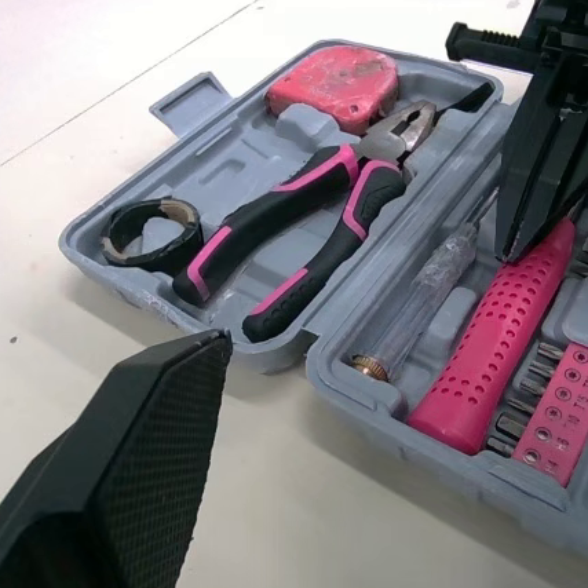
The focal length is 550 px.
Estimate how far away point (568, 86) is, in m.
0.192
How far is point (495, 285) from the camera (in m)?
0.194
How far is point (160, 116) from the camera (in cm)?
26.7
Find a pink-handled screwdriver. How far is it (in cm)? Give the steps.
Location: (453, 413)
Edge pixels: (474, 315), (530, 343)
Size in the image = √((530 - 474)² + (343 - 315)²) = 63 px
Real size ≈ 2.0 cm
Depth = focal length · real size / size in the image = 550 · 2.0 / 63 = 17.5 cm
